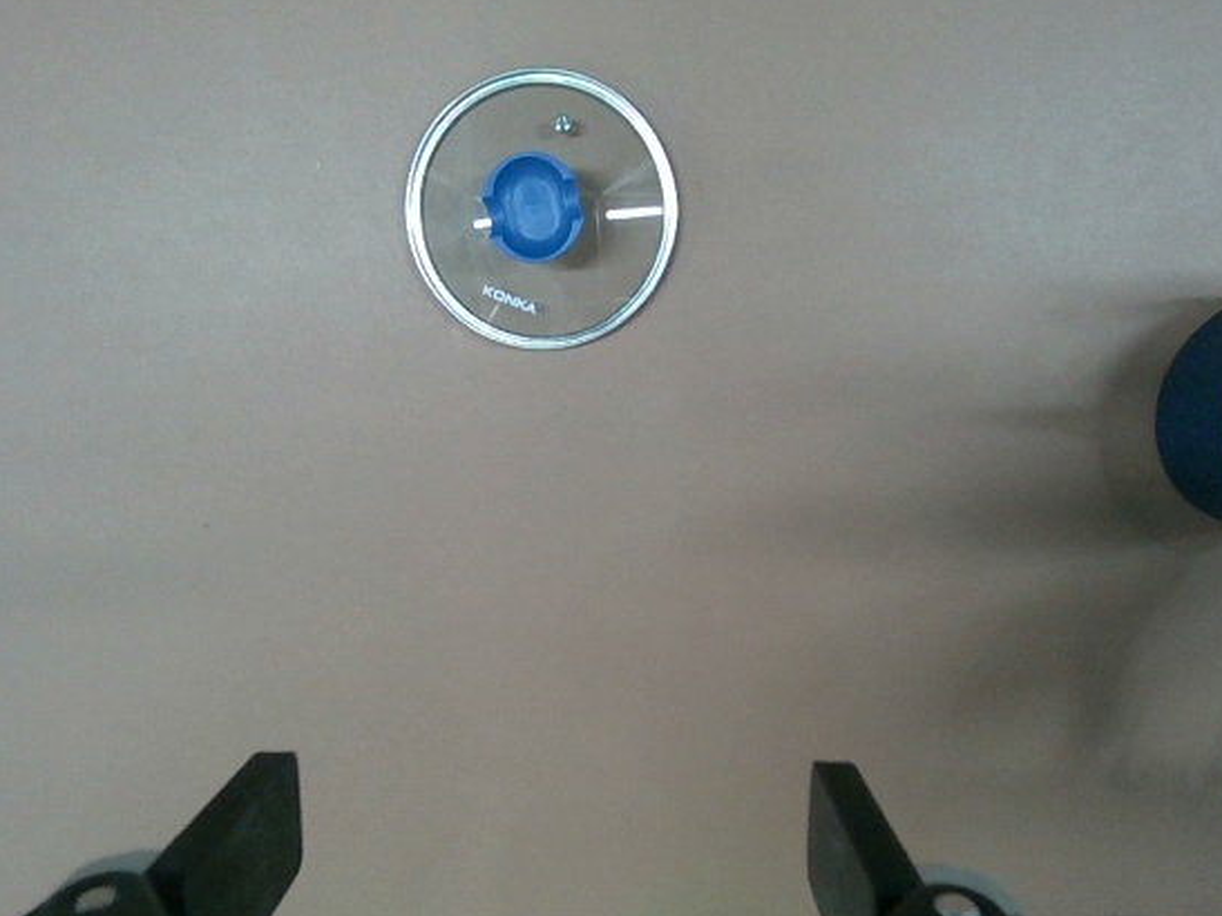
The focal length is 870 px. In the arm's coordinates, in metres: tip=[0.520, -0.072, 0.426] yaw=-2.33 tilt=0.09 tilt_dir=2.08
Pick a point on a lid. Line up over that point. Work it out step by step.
Lid: pixel (546, 213)
Spot straight below the gripper: (612, 462)
Offset right in the picture ≈ -0.033 m
Offset up in the picture ≈ 0.157 m
Picture right, in the arm's axes = (cos(yaw), sin(yaw)) = (cos(-2.33), sin(-2.33)) = (-0.688, -0.725)
Picture up, in the arm's axes = (-sin(yaw), cos(yaw)) = (0.725, -0.688)
Move = offset right * picture right + offset up * picture up = -0.033 * (-0.688, -0.725) + 0.157 * (0.725, -0.688) = (0.137, -0.084) m
Goal = tip + move = (0.520, -0.072) + (0.137, -0.084) = (0.657, -0.156) m
Length of the move = sqrt(0.137^2 + (-0.084)^2) = 0.161 m
Lined up before the move (within 0.02 m)? 0.161 >= 0.02, so no
